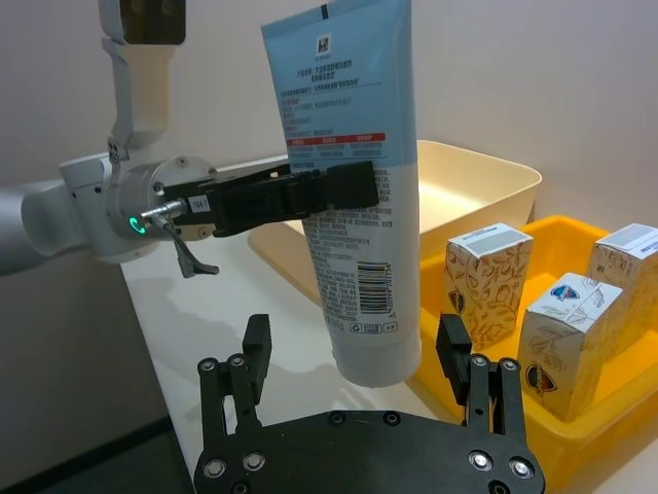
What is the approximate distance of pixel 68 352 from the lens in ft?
2.71

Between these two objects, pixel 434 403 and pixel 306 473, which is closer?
pixel 306 473

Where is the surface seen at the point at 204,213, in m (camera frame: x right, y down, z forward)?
(-0.072, -0.019, 0.229)

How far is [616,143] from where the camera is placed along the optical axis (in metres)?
0.44

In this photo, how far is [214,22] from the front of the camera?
2.226 ft

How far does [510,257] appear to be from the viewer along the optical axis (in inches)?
12.55

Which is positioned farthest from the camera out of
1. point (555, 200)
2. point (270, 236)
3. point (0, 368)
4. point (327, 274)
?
point (0, 368)

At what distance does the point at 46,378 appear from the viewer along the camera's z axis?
83.1 cm

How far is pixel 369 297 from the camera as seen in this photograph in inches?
7.45

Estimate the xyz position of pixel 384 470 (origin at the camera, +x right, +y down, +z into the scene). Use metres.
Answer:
(0.014, 0.059, 0.105)

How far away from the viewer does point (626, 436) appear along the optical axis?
285mm

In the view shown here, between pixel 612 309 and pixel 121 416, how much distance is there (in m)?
1.06

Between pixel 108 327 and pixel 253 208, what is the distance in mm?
823

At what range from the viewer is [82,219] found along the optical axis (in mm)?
313

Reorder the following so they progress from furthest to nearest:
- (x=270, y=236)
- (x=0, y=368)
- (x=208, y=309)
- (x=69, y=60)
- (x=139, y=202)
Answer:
(x=0, y=368) > (x=69, y=60) > (x=270, y=236) > (x=208, y=309) > (x=139, y=202)

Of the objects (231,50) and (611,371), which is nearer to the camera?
(611,371)

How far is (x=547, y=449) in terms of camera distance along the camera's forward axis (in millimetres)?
220

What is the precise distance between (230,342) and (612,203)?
0.45 meters

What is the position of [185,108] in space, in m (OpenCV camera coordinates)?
(-0.261, -0.248, 0.723)

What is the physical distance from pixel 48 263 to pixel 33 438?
44.1cm

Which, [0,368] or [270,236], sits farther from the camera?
[0,368]

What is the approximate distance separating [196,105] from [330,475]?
2.428ft

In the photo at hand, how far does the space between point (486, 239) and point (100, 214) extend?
302mm
